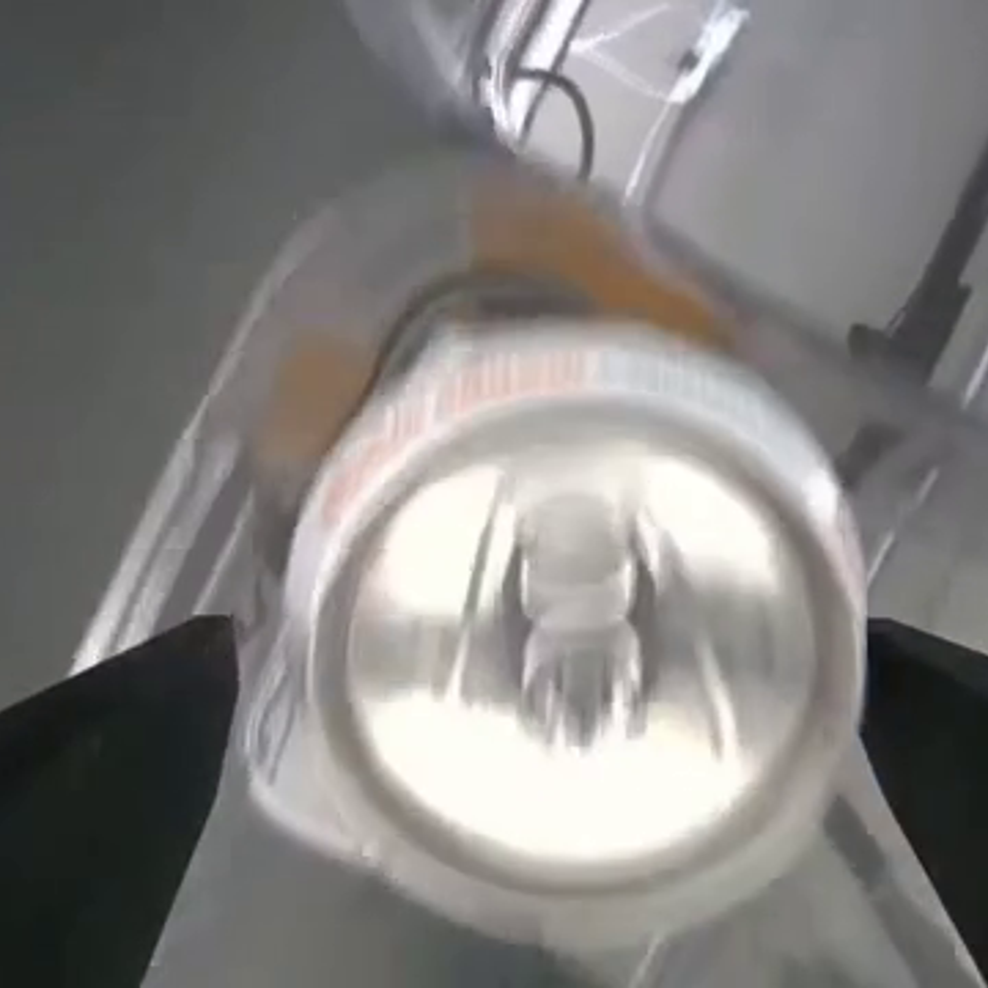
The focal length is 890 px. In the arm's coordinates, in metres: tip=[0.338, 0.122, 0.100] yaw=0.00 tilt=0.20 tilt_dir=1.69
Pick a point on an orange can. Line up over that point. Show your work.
Orange can: pixel (561, 632)
Where the gripper would land: (561, 658)
Offset right in the picture: about -0.001 m
Offset up in the picture: about 0.009 m
Picture right, in the arm's axes = (cos(yaw), sin(yaw)) = (cos(0.00), sin(0.00)) = (1.000, 0.000)
Picture up, in the arm's axes = (-sin(yaw), cos(yaw)) = (0.000, 1.000)
Move = offset right * picture right + offset up * picture up = -0.001 * (1.000, 0.000) + 0.009 * (0.000, 1.000) = (-0.001, 0.009) m
Goal = tip + move = (0.338, 0.122) + (-0.001, 0.009) = (0.337, 0.131) m
Distance to move = sqrt((-0.001)^2 + 0.009^2) = 0.009 m
Lined up to begin with (within 0.02 m)? 0.009 < 0.02, so yes
